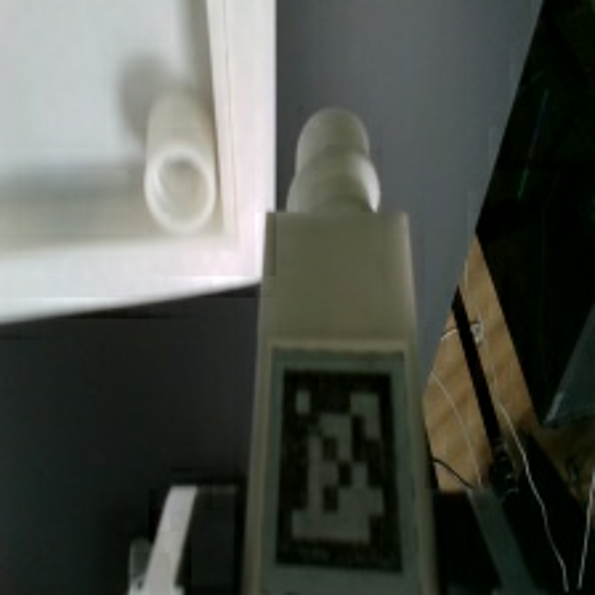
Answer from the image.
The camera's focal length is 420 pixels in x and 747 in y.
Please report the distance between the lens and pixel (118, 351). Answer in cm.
Looks like 28.7 cm.

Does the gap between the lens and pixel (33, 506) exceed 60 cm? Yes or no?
No

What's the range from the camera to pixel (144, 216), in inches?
The camera is 9.0 in from pixel (144, 216).

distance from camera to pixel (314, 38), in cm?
Maybe 21.3 cm.

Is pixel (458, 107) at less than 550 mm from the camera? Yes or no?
Yes

